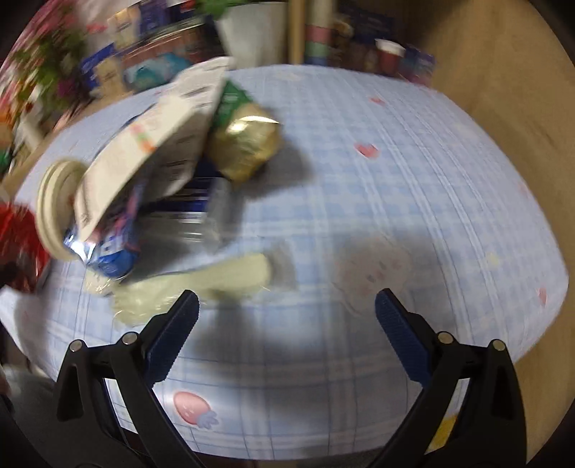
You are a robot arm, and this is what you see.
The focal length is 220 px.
Query: Say how much deeper pixel <414, 126> sits than pixel <240, 254>. Answer in meters. Round it. Just the number.
Result: 0.11
Query: From this vantage point, how far off is the pale packet near <201, 284>? Answer in meters. Round it. Just the number.
Result: 0.13
Query: Which is the far one, pixel <445, 79> or pixel <412, 77>?
Result: pixel <412, 77>
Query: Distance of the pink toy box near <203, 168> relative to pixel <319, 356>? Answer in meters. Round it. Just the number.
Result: Not in view
Query: What's the as-the-crow-flies distance from the snack bag near <111, 248> to pixel <240, 401>? Answer in meters. Round it. Just the number.
Result: 0.12
